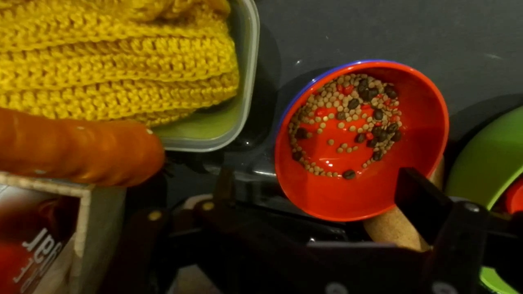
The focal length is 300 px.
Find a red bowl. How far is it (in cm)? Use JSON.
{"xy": [347, 196], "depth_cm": 28.6}
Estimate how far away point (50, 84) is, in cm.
17.2
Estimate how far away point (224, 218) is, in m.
0.11
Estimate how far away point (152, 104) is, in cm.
19.6
